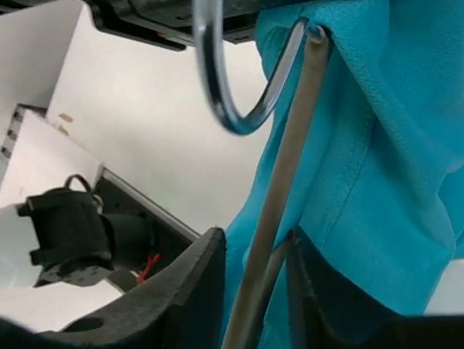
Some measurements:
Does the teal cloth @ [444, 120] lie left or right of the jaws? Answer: Right.
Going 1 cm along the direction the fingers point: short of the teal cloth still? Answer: Yes.
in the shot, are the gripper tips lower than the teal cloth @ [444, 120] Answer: Yes.
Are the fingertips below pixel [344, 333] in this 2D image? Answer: No.
